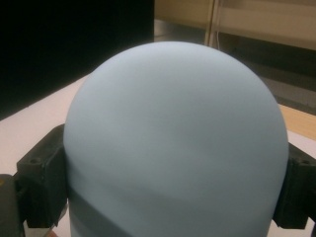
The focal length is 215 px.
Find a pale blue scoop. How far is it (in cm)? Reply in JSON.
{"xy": [176, 142], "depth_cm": 6.5}
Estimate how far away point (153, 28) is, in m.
1.339
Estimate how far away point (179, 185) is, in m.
0.064
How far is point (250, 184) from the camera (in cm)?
6.6
